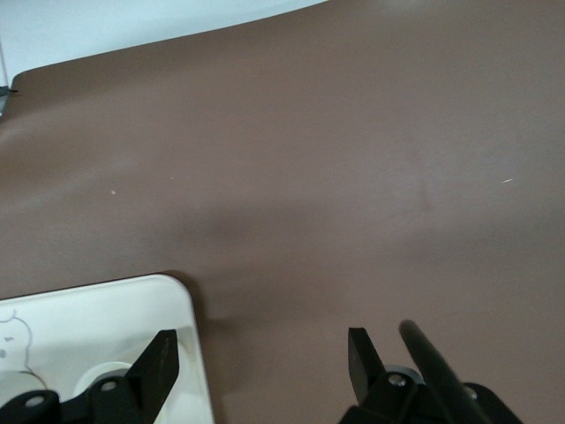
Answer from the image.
1. More than 20 inches between the camera and the tray at (107,322)?
A: Yes
B: No
B
2. Tell me how far into the scene the spot at pixel (442,327) sits, measured from the camera.
A: 8.3 inches
B: 12.6 inches
C: 5.5 inches
B
3. From where this photo was taken, how far away is the spot at pixel (422,212)?
A: 12.6 inches
B: 8.0 inches
A
4. What distance separates the spot at pixel (442,327) from the tray at (107,322)?
A: 13.2 inches
B: 8.4 inches
A
5. What's the distance to the spot at pixel (293,55) from the camera position?
A: 13.0 inches
B: 18.3 inches
C: 25.7 inches
D: 9.3 inches
A
